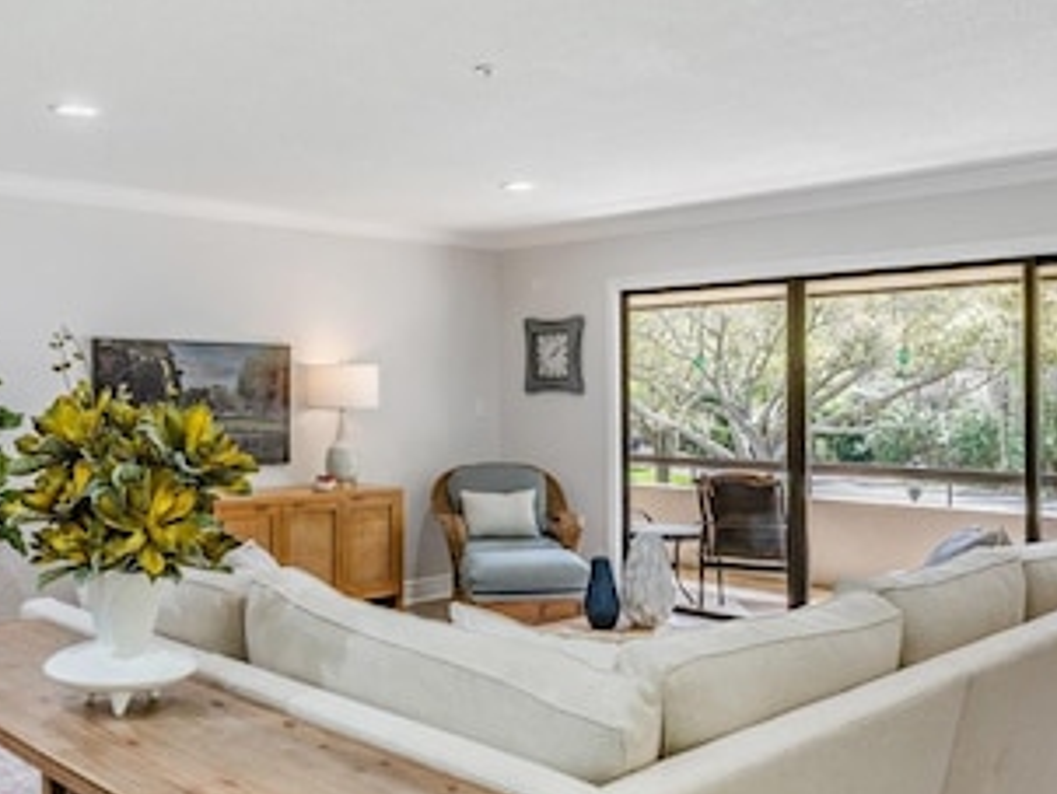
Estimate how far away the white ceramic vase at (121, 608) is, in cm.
205.9
